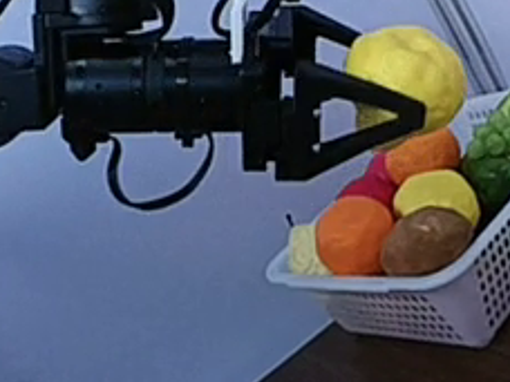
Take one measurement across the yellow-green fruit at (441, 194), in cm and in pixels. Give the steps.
Physical size ≈ 7.1 cm
Edge pixels: (398, 190), (478, 199)
Size in the image = √((478 - 398)² + (199 - 190)²) = 81 px
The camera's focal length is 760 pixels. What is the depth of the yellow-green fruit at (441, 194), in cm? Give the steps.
Depth = focal length · physical size / size in the image = 760 · 7.1 / 81 = 66.6 cm
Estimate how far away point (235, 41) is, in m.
0.405
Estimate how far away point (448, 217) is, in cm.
56.9
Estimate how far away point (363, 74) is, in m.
0.425
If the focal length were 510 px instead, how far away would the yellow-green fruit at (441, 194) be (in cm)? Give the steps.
Depth = focal length · physical size / size in the image = 510 · 7.1 / 81 = 44.7 cm
